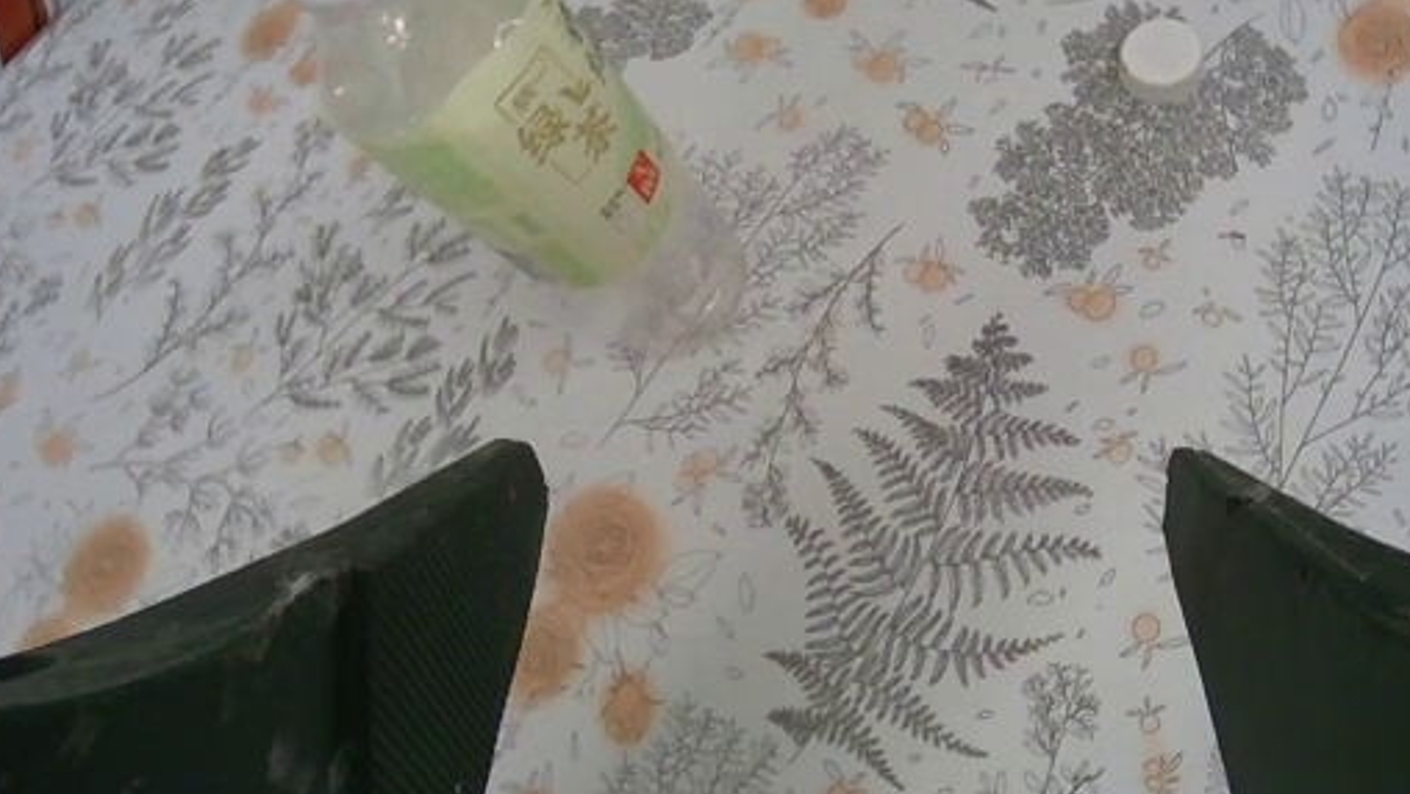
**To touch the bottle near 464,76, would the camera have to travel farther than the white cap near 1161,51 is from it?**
no

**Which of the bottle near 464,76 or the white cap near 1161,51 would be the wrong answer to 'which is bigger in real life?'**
the white cap

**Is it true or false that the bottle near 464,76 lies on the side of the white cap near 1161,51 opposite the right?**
true

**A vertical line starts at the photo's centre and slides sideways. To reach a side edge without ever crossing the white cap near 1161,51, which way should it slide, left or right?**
left

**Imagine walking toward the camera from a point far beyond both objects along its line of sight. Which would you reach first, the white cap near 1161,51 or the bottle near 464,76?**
the white cap

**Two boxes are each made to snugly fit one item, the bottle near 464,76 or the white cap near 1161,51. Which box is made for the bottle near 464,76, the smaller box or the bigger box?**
the bigger box

